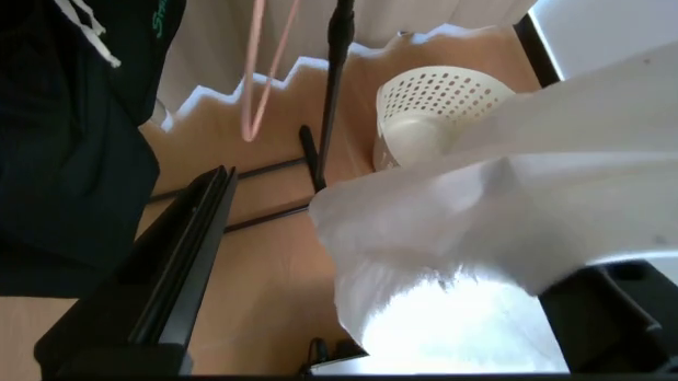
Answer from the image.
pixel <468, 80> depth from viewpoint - 1.068m.
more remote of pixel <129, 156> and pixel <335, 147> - Pixel <335, 147>.
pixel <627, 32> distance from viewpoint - 1.066m.
